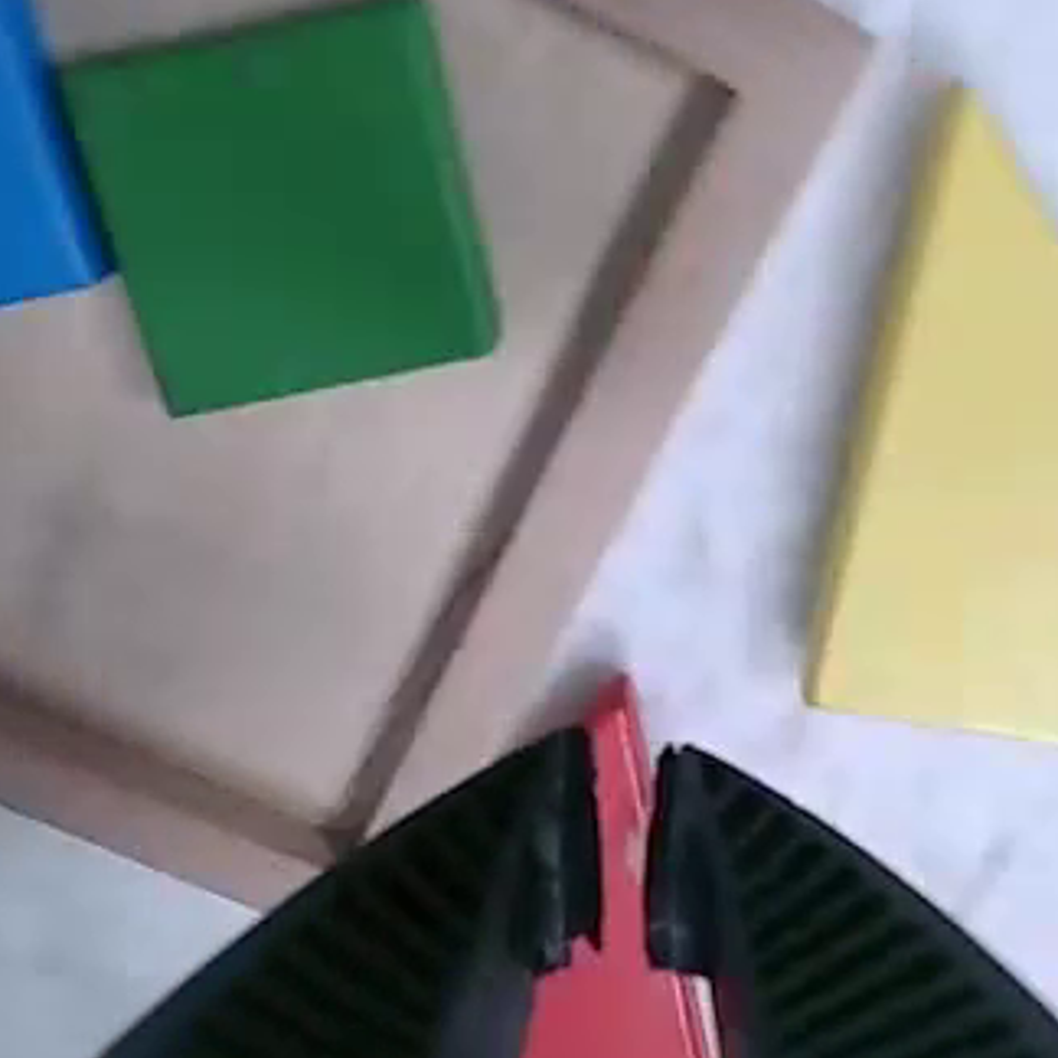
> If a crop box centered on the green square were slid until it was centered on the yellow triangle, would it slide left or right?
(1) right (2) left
(1) right
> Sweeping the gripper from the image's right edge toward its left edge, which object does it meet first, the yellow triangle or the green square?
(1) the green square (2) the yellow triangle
(2) the yellow triangle
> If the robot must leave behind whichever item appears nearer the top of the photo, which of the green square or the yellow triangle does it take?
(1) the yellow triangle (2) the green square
(1) the yellow triangle
